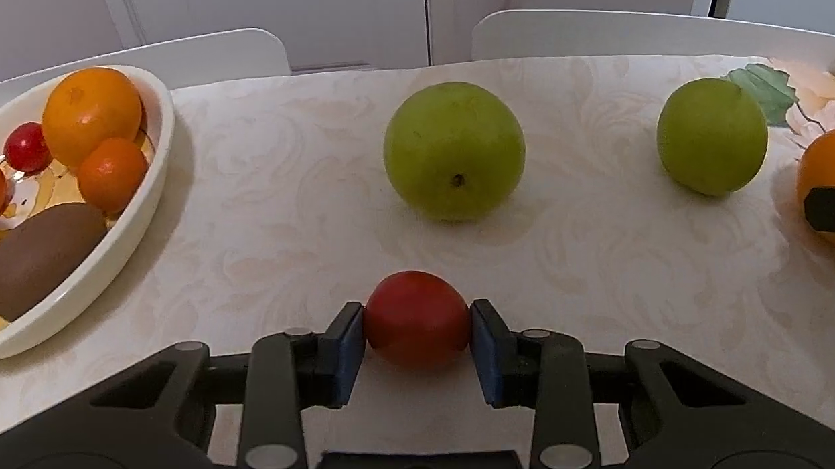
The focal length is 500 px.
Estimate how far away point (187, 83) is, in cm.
27.2
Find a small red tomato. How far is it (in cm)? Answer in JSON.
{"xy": [416, 318], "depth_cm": 13.6}
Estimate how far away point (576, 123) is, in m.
0.241
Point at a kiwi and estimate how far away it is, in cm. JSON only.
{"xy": [44, 261], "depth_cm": 14.8}
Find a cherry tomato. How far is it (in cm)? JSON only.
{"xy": [25, 147], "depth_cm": 22.2}
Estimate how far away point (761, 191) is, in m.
0.204
